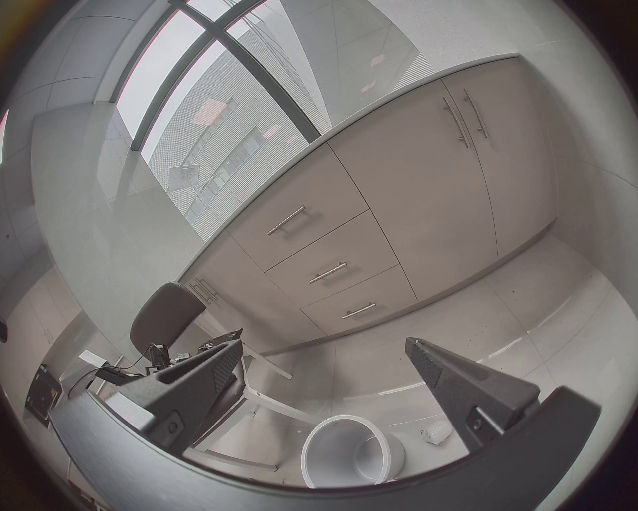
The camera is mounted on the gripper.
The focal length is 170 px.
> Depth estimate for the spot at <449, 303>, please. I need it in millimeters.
637mm
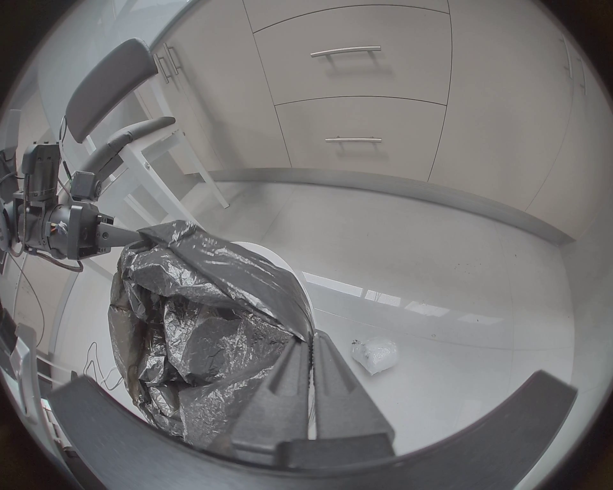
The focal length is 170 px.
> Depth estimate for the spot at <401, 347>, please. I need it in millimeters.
290mm
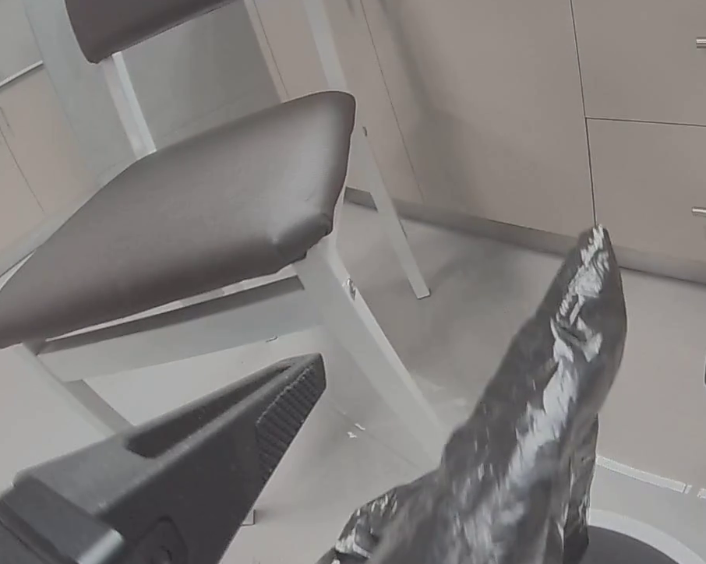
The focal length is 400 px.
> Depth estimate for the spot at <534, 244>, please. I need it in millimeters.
761mm
